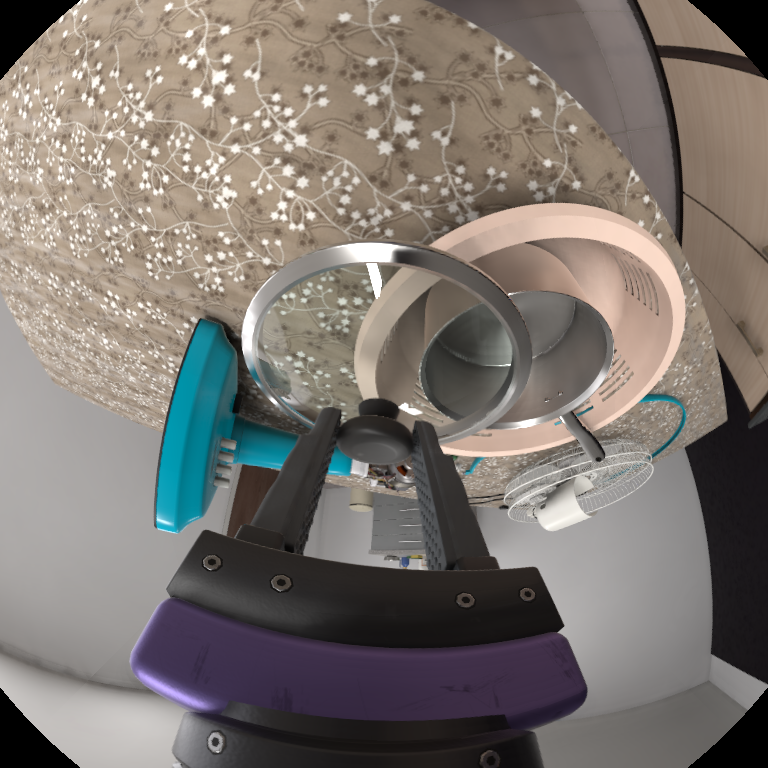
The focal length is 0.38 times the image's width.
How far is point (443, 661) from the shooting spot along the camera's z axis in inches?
1.31

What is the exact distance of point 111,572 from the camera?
3.929ft

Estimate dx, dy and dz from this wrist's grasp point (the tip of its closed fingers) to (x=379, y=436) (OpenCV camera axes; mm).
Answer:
(2, 0, -29)

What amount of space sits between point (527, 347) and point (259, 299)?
0.141 meters

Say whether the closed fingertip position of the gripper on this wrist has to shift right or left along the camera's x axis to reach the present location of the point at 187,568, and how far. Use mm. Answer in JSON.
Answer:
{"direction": "left", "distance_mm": 35}

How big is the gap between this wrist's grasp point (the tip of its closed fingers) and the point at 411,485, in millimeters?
444

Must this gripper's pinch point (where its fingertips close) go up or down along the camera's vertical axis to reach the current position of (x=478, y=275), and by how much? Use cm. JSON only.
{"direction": "up", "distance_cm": 7.1}

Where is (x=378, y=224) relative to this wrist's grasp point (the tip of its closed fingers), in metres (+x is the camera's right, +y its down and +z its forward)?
(-0.001, -0.165, 0.068)

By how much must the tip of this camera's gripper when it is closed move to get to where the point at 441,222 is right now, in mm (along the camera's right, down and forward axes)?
(55, -166, 62)

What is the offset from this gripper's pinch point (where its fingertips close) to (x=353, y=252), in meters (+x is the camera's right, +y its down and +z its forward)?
(-0.008, -0.079, -0.054)

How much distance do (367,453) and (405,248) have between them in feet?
0.331

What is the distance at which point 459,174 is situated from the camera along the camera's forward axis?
190mm

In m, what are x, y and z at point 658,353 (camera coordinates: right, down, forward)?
(0.283, -0.031, 0.210)

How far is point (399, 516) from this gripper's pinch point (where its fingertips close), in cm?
242.6

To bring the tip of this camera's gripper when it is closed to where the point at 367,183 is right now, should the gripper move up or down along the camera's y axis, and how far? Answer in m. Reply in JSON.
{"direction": "up", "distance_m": 0.189}

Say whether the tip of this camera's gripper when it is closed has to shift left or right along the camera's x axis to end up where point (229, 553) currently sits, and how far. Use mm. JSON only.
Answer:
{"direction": "left", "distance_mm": 28}

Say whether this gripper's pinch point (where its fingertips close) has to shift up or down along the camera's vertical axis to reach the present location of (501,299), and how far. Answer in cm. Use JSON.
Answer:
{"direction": "up", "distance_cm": 6.3}

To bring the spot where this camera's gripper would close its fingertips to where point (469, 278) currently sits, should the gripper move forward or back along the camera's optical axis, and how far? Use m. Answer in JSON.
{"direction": "back", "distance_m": 0.050}

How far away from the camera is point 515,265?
7.78 inches

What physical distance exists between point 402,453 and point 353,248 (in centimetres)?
10.1
